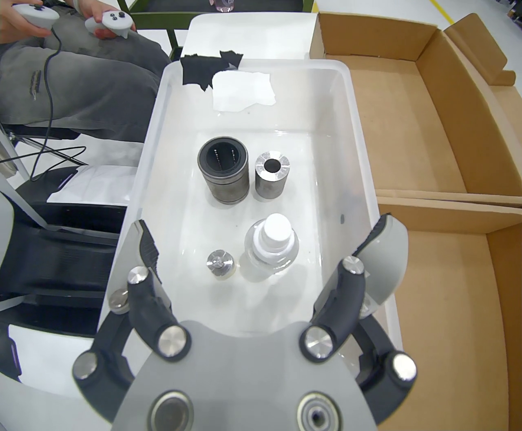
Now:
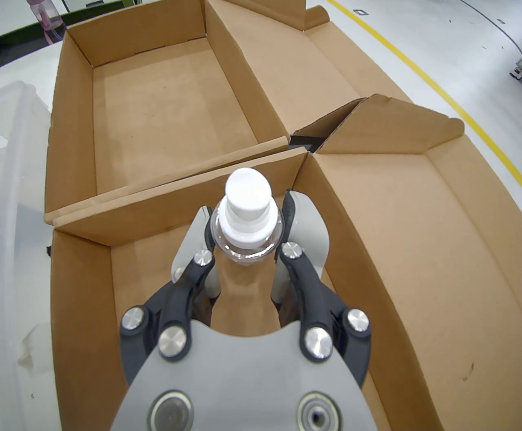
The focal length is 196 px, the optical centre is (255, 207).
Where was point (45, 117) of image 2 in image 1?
[338, 100]
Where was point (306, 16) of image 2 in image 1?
[499, 75]
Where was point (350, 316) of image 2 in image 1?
on the gripper
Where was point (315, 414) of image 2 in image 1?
on the gripper
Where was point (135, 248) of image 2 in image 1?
hidden
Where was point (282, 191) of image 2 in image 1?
[486, 232]
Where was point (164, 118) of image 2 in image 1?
[382, 127]
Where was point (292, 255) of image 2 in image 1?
moved
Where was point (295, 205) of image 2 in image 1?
moved
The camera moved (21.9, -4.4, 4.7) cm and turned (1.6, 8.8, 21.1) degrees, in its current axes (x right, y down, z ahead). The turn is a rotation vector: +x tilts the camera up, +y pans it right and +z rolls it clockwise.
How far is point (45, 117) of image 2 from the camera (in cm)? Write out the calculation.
In image 1: (338, 100)
Lens distortion: too large to triangulate
Estimated depth: about 17.5 cm
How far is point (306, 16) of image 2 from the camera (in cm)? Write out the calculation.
In image 1: (499, 75)
Lens distortion: too large to triangulate
Estimated depth: about 35.3 cm
